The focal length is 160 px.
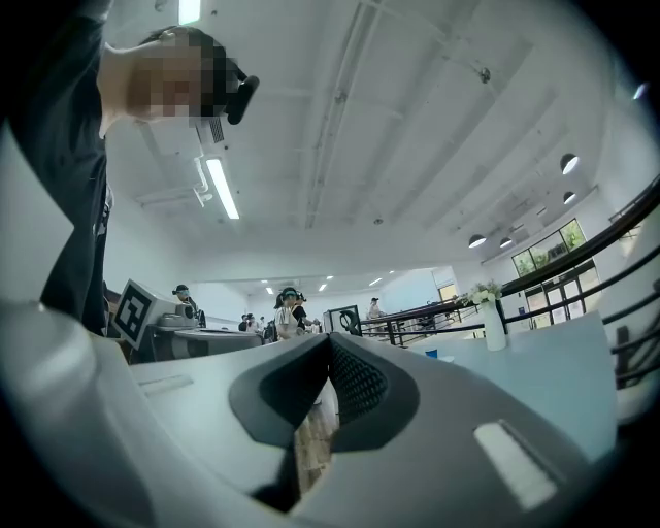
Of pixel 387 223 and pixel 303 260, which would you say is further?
pixel 387 223

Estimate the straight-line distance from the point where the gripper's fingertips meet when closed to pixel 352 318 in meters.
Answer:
1.301

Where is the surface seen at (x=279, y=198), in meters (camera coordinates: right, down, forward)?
(-1.055, -1.262, 3.069)

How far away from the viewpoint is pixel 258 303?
5737 millimetres

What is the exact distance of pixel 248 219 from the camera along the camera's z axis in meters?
3.382

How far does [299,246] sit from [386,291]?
3.908m

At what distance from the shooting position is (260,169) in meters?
2.367

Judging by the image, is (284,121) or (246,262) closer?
(284,121)

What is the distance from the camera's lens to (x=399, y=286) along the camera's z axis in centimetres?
581.4

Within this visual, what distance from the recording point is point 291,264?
365.6 cm

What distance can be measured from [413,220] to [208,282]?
236.36 inches

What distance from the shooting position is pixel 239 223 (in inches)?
131.97

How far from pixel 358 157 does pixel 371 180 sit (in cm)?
70.9

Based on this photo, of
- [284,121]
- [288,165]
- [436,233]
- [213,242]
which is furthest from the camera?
[436,233]

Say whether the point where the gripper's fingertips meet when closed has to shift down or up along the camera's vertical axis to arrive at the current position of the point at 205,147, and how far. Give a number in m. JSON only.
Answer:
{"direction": "up", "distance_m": 1.702}

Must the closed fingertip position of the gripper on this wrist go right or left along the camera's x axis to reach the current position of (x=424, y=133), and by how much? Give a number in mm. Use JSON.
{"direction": "right", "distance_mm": 1740}

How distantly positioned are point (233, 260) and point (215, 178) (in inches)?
85.70

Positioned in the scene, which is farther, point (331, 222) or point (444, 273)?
point (444, 273)

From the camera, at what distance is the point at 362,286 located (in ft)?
18.846

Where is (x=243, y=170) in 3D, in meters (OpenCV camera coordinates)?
(-1.494, -1.523, 2.290)

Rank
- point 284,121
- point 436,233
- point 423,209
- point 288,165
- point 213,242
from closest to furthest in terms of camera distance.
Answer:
point 284,121 → point 288,165 → point 213,242 → point 423,209 → point 436,233

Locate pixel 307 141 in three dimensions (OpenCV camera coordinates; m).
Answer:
(-0.340, -1.761, 2.019)

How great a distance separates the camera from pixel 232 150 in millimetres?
1911

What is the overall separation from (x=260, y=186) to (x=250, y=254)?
5.362 feet

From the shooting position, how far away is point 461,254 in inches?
201.96

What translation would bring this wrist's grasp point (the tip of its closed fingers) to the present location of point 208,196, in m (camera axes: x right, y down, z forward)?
(-1.780, -0.970, 1.762)

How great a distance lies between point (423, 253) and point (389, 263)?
147.4 centimetres
